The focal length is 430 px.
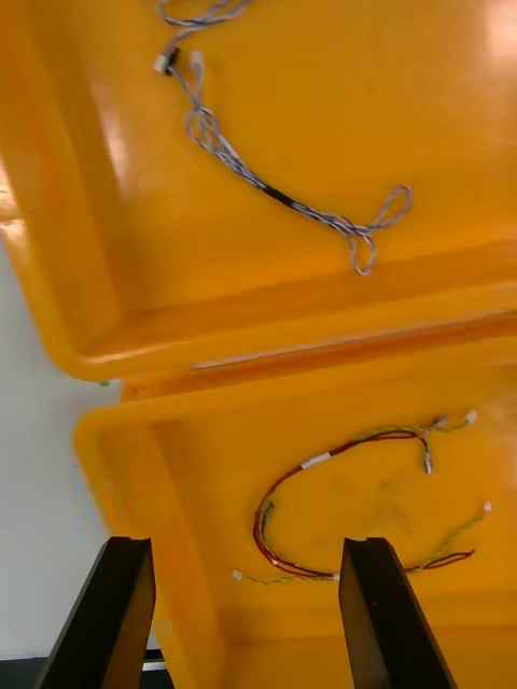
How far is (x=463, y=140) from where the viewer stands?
23.2cm

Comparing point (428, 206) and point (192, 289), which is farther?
point (192, 289)

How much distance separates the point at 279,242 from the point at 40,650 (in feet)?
1.532

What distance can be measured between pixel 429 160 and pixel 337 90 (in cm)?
6.4

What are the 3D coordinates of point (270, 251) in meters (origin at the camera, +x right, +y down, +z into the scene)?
(0.013, -0.057, 0.263)

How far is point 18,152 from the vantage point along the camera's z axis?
0.210 metres

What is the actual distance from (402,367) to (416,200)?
0.101 m

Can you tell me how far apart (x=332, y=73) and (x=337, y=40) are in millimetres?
15

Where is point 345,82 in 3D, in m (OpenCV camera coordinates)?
(0.052, -0.141, 0.227)

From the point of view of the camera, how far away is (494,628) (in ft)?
1.141

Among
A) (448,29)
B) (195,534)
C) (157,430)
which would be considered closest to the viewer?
(448,29)

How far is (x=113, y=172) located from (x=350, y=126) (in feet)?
0.463

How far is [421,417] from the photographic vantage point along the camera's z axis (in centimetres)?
29.1

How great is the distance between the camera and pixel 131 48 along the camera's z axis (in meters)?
0.231

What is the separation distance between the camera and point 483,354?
0.684 ft

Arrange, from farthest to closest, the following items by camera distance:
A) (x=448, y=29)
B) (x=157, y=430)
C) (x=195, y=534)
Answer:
(x=195, y=534) > (x=157, y=430) > (x=448, y=29)

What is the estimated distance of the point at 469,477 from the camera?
304mm

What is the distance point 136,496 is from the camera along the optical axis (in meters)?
0.278

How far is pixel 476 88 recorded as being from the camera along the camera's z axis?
223 millimetres

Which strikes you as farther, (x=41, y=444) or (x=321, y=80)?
(x=41, y=444)

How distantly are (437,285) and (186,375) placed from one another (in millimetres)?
146

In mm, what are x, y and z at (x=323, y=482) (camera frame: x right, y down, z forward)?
(55, 104, 317)
